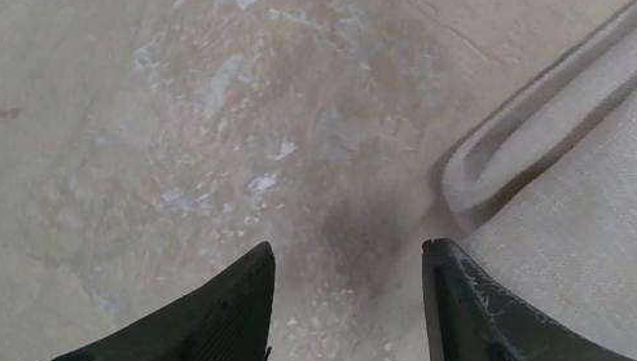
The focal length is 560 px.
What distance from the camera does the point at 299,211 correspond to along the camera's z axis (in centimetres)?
17.6

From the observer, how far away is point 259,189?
0.581 ft

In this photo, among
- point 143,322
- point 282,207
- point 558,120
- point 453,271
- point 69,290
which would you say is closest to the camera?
point 143,322

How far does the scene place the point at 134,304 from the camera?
0.636ft

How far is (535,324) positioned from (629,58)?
96mm

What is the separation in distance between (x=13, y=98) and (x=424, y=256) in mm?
139

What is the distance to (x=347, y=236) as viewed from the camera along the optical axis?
0.174m

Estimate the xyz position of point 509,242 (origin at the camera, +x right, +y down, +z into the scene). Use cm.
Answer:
(5.6, 1.8, 15.9)

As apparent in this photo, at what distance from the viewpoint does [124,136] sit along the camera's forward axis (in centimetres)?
18.3

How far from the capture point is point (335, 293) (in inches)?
7.03

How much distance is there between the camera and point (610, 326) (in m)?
0.162

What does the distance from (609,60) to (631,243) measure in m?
0.055

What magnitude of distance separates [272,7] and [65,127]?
78 mm

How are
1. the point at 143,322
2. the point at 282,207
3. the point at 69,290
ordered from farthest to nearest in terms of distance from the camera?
the point at 69,290 > the point at 282,207 > the point at 143,322

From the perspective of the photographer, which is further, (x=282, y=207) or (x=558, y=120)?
(x=282, y=207)

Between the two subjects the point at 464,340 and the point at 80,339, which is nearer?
the point at 464,340

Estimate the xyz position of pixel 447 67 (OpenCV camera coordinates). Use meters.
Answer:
(0.038, -0.033, 0.158)

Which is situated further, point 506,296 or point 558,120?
point 558,120

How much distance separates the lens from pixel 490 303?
99 millimetres

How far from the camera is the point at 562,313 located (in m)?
0.163

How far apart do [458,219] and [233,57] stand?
0.084 metres

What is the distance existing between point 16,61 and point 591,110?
177mm

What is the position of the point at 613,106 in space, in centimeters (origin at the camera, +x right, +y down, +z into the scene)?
(8.5, -2.1, 15.0)
